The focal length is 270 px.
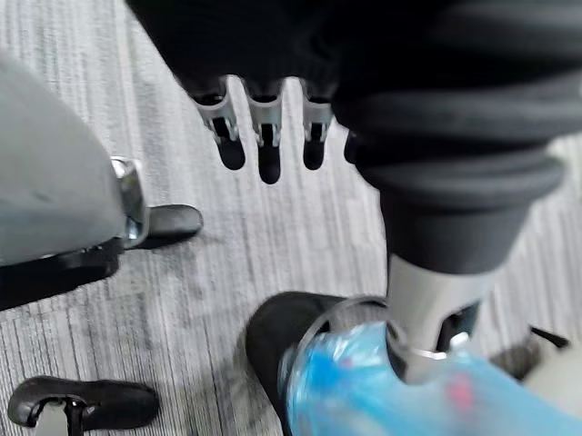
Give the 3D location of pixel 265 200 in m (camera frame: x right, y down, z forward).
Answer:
(-0.072, -0.052, 0.564)

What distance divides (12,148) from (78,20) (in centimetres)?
55.7

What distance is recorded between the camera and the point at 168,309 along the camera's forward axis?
0.480 metres

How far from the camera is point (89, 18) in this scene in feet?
1.525

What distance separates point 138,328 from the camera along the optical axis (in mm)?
460

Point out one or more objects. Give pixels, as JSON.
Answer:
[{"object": "small black bin", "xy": [267, 332]}]

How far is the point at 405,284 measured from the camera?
0.064 metres

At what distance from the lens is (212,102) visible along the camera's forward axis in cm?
12.1

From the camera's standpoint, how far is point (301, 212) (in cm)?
59.7

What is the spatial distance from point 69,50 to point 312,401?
0.631 metres

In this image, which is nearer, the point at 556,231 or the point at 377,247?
the point at 377,247

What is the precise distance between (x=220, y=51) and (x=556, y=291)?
146.4 cm

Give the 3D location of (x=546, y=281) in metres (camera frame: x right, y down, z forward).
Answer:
(0.930, 0.212, 1.044)

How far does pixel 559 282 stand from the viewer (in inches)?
43.06

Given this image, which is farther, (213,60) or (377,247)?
(377,247)

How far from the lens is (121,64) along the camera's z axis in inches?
18.75

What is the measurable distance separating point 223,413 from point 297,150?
541 millimetres

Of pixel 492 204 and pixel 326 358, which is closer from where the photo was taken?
pixel 492 204
